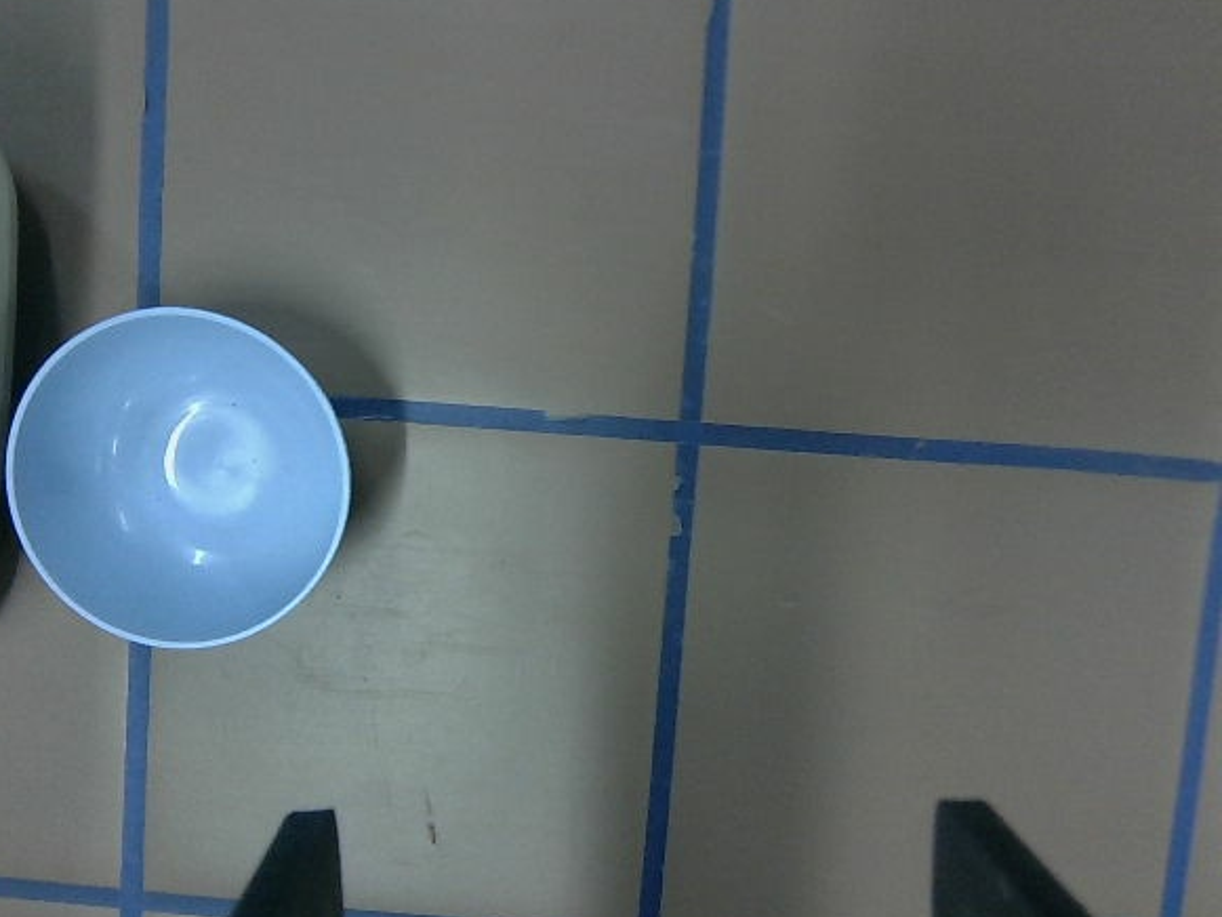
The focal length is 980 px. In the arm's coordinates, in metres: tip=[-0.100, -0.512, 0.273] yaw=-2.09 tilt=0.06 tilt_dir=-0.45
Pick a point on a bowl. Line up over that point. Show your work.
Bowl: pixel (177, 453)
Going straight down, the gripper lands at: (590, 572)
Offset right in the picture ≈ -0.184 m
Offset up in the picture ≈ 0.058 m
Picture right, in the arm's axes = (cos(yaw), sin(yaw)) = (cos(-2.09), sin(-2.09)) = (-0.496, -0.868)
Picture up, in the arm's axes = (-sin(yaw), cos(yaw)) = (0.868, -0.496)
Move = offset right × picture right + offset up × picture up = -0.184 × (-0.496, -0.868) + 0.058 × (0.868, -0.496) = (0.142, 0.131) m
Goal = tip + move = (-0.100, -0.512) + (0.142, 0.131) = (0.042, -0.381) m
Length of the move = √(0.142² + 0.131²) = 0.193 m
Lined up already (within 0.02 m)? 0.193 ≥ 0.02, so no
